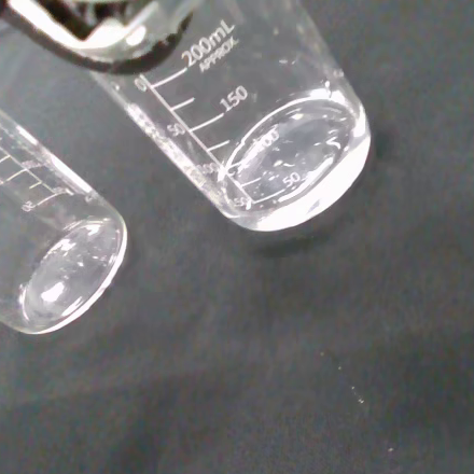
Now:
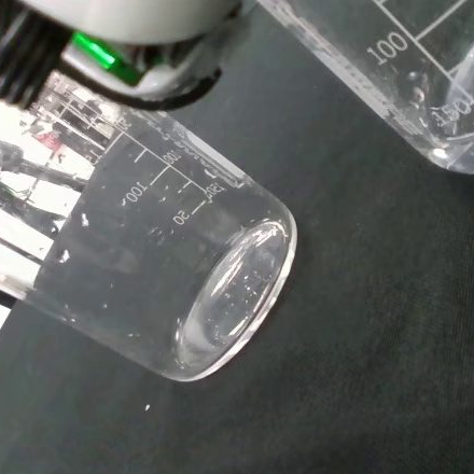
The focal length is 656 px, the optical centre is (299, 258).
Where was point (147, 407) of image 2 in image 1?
out of view
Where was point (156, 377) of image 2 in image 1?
[2, 327]
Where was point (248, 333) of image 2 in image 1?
[86, 304]
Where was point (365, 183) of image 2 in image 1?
[180, 211]
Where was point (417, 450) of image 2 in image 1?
[203, 384]
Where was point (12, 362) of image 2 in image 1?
out of view
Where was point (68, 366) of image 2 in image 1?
out of view
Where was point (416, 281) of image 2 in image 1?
[210, 288]
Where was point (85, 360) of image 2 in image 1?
out of view
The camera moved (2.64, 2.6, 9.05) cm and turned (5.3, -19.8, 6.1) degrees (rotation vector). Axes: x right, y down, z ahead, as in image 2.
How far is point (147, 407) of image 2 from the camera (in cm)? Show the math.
Match in image 1: out of view, so can't triangulate
Depth ≈ 20.5 cm
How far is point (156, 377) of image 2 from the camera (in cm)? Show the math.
Match in image 1: (2, 327)
Lens distortion: small
Without the rotation = (2, 327) rotated by (-5.3, 19.8, -6.1) degrees = (255, 399)
Parallax in x = 255 - 156 = 99 px
Pixels from centre = 255 - 299 = -44 px
Depth = (focal length · move right - pixels from centre · move ahead) / parallax = (656 · 2.64 - (-44) · 9.05) / 99 = (1731.84 - (-398.2)) / 99 = 2130.04 / 99 = 21.5 cm
